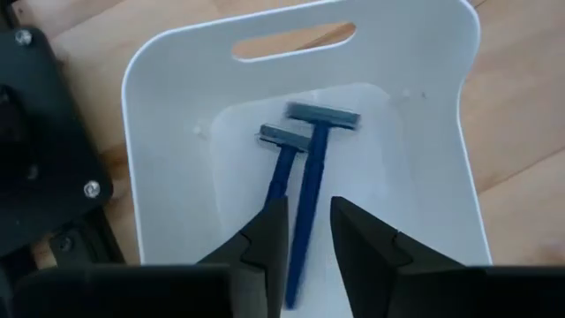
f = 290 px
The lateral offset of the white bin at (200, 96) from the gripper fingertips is 2.3 inches left.
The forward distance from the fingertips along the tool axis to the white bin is 2.8 inches.
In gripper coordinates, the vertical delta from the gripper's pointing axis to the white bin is 1.4 inches up.
